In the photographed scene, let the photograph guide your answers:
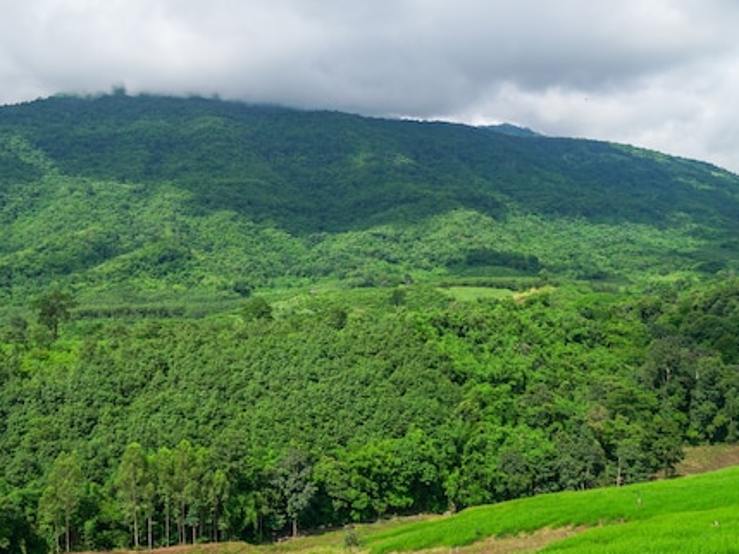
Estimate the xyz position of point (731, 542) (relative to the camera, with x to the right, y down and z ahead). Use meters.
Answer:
(10.65, 7.89, 20.24)

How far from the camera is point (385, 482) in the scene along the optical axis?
76.3m

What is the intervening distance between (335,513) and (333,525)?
1544 mm

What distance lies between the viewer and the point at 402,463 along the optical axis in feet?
254

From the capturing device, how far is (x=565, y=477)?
7701 cm

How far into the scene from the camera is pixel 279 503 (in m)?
72.6

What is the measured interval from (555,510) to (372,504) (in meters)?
34.2

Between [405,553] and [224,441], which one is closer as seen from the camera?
[405,553]

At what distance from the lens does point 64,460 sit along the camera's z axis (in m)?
69.2

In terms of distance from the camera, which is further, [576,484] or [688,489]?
[576,484]

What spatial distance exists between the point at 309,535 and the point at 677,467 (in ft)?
146

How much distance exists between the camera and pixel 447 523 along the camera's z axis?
51296mm

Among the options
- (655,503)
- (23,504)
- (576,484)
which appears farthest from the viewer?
(576,484)

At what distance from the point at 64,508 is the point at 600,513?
49611 mm

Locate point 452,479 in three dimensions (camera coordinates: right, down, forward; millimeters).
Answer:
(9575, 23818, 78177)

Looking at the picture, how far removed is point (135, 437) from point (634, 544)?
66.8m

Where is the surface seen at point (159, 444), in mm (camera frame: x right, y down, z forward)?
(-25335, 20267, 77845)

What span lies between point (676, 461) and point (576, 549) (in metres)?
59.8

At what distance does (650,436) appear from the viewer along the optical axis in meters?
80.7

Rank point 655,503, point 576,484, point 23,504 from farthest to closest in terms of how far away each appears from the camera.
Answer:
1. point 576,484
2. point 23,504
3. point 655,503

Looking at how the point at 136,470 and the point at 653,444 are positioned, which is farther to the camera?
the point at 653,444

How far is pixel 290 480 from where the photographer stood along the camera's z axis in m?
71.8

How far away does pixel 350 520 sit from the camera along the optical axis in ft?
252
